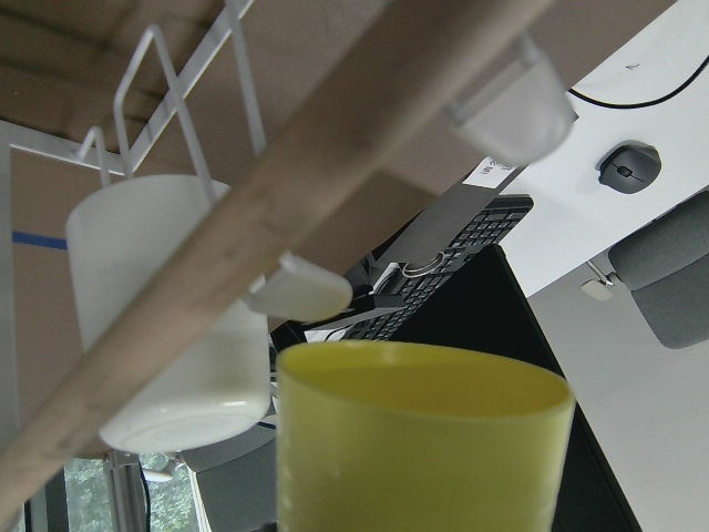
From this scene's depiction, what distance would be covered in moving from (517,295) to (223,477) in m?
1.708

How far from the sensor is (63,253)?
0.321m

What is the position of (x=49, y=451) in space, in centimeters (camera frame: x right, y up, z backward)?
(-6.8, -4.1, -11.3)

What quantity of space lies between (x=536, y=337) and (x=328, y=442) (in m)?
0.349

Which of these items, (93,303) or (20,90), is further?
(20,90)

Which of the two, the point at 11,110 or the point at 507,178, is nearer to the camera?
the point at 11,110

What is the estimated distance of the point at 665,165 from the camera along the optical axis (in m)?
0.759

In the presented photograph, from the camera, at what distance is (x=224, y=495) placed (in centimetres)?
182.1

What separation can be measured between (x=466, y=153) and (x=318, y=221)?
0.326 m

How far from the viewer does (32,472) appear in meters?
0.120

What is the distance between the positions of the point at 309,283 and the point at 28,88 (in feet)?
0.606

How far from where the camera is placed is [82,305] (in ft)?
0.546

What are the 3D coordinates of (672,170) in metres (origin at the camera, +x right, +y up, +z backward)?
(0.484, 0.144, -0.780)

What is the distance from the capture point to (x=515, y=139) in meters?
0.105

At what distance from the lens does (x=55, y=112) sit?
0.783 feet

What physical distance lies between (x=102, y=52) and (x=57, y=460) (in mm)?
178

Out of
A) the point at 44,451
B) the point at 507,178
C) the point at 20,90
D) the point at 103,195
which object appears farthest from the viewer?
the point at 507,178

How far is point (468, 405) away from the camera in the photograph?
140mm

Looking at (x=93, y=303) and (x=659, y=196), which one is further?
(x=659, y=196)

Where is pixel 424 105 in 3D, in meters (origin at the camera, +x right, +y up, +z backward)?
(0.008, 0.019, -0.063)

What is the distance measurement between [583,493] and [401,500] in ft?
1.146

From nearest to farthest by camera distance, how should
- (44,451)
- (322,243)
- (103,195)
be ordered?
1. (44,451)
2. (103,195)
3. (322,243)

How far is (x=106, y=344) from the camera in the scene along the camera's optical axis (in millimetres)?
95
